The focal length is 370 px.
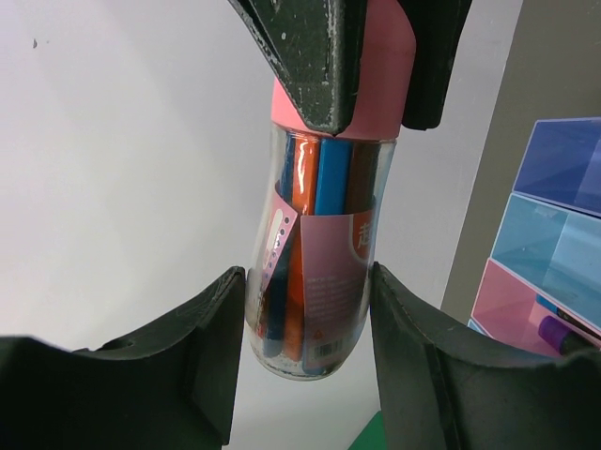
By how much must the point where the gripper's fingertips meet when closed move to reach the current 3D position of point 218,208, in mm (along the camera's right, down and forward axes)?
(-140, -46, 437)

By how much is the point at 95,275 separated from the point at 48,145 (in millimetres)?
211

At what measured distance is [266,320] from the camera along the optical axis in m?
0.129

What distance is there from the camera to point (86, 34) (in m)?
0.514

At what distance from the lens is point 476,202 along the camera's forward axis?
0.586 metres

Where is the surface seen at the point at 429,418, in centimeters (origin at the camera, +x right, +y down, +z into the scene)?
(2.3, 3.6, 6.8)

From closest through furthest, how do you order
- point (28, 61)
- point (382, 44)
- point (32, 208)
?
point (382, 44)
point (28, 61)
point (32, 208)

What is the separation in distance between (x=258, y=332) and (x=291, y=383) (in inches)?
23.48

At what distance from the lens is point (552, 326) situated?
1.203 ft

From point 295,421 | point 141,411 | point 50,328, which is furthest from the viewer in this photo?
point 295,421

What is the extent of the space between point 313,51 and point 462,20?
5.8cm

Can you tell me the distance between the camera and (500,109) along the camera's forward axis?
1.835 ft

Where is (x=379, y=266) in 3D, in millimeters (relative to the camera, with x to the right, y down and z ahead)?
(28, 15, 137)

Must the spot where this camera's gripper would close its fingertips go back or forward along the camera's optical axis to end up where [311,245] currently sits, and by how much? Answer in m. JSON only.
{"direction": "back", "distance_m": 0.031}

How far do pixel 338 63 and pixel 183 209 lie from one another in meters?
0.537

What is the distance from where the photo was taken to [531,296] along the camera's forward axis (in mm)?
413

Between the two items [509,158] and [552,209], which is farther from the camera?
[509,158]

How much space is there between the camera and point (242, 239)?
60.1 centimetres

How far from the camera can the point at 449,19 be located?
109 millimetres

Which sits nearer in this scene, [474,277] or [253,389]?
[474,277]

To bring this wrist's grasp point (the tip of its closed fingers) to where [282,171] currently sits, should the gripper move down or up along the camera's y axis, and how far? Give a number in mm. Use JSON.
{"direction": "up", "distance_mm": 37}

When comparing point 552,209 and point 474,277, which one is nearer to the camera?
point 552,209

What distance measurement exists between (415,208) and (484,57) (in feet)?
0.836

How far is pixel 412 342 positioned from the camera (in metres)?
0.078

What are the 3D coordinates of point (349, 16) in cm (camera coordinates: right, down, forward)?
(1.0, -4.6, 8.1)

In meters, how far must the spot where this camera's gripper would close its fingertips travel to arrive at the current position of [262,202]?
0.449
